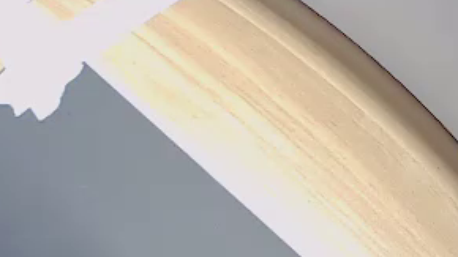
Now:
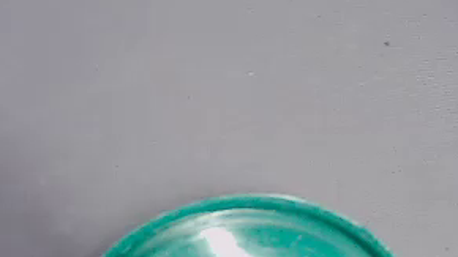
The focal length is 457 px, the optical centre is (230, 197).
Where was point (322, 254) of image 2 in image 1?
out of view
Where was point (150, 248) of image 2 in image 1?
out of view
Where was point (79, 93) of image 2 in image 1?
out of view
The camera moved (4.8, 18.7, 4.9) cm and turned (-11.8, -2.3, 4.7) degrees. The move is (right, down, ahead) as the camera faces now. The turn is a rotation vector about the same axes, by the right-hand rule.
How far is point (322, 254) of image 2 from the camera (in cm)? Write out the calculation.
In image 1: out of view, so can't triangulate
Depth by eye ≈ 9.5 cm
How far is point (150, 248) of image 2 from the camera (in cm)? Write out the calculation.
In image 1: out of view, so can't triangulate
Depth by eye ≈ 9.4 cm
